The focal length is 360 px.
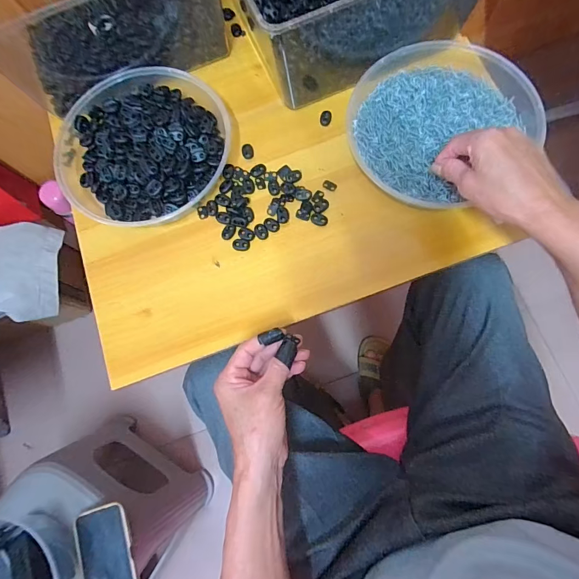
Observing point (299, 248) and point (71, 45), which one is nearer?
point (299, 248)

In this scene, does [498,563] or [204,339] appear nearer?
[498,563]

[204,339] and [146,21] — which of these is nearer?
[204,339]

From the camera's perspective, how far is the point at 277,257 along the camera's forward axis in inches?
18.12

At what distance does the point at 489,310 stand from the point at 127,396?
96.6 cm

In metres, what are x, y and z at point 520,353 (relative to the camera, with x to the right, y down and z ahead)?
(0.300, 0.084, 0.469)

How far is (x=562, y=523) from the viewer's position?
0.39m

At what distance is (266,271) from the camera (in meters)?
0.46

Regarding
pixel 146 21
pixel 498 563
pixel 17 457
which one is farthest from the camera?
pixel 17 457

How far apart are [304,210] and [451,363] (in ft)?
0.94

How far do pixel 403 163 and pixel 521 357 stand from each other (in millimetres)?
293

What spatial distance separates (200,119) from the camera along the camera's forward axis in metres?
0.49

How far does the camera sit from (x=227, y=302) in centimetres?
45.4

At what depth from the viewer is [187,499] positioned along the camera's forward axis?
775mm

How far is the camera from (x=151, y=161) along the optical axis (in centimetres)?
46.2

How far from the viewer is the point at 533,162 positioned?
13.28 inches

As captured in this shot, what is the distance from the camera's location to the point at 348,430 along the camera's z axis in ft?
2.03

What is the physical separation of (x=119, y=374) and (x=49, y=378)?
2.523 feet

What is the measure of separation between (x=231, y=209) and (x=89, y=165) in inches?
8.30

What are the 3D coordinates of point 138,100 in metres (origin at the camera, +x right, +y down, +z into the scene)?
(-0.209, -0.263, 0.501)

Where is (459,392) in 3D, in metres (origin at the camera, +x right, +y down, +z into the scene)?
(0.225, 0.136, 0.477)

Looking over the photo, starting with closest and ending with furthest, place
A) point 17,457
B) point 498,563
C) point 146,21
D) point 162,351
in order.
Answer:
point 498,563 → point 162,351 → point 146,21 → point 17,457

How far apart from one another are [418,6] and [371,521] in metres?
0.61
